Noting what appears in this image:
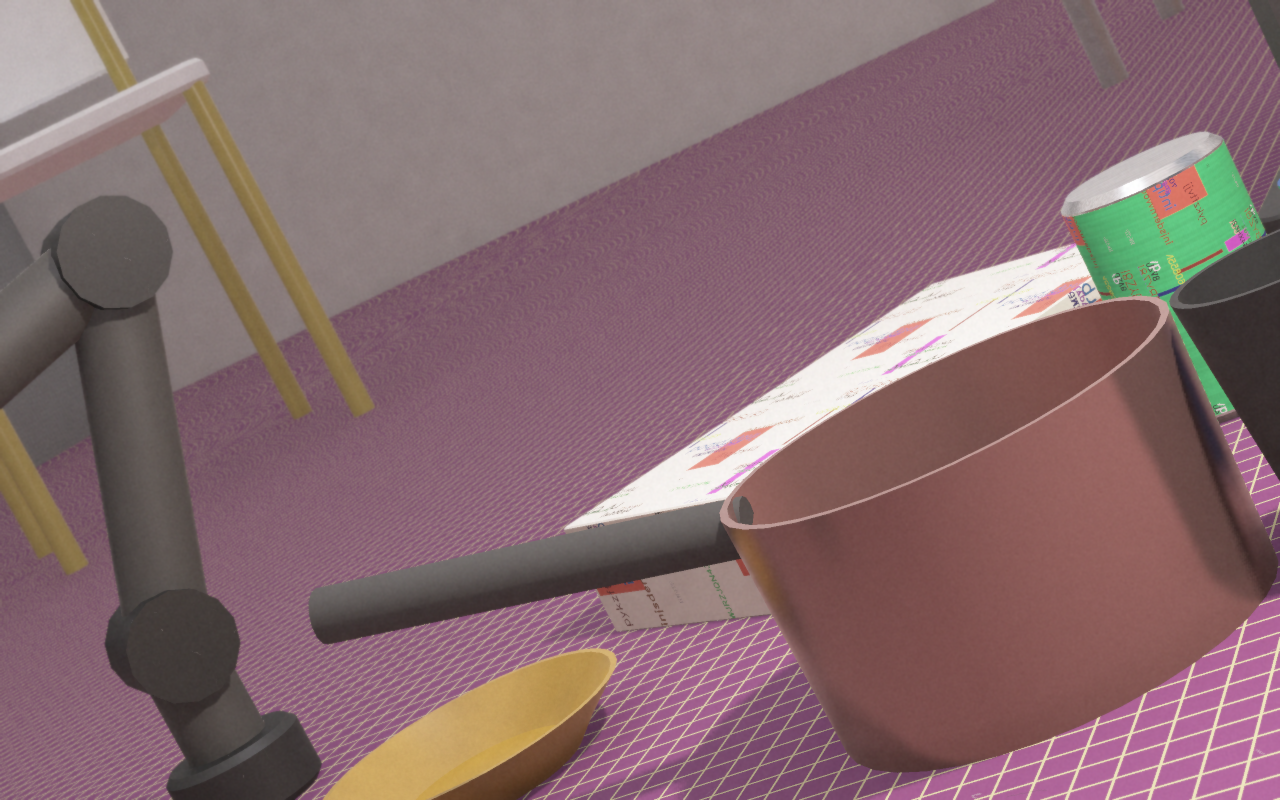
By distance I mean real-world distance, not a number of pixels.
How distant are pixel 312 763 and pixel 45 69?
6.717ft

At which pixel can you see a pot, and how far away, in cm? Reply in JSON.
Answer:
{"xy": [950, 559], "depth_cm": 72.1}

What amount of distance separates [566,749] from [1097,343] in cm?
28.2

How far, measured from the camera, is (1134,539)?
725 millimetres

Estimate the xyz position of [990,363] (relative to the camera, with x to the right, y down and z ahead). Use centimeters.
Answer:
(13.3, -1.4, 87.0)

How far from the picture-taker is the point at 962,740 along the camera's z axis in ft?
2.43

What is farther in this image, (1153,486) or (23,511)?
(23,511)

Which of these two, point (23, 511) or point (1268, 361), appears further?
point (23, 511)

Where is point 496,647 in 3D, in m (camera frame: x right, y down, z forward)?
(-0.077, 0.132, 1.229)

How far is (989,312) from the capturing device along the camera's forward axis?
111.9 centimetres

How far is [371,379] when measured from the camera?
311.2 centimetres

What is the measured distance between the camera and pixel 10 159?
2593mm

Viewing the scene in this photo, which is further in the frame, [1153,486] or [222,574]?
[222,574]

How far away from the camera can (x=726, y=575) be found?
3.405 ft

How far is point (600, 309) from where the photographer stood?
8.392 ft

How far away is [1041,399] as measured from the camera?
0.87m

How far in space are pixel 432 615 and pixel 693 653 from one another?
0.21m

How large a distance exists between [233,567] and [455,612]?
1204 mm
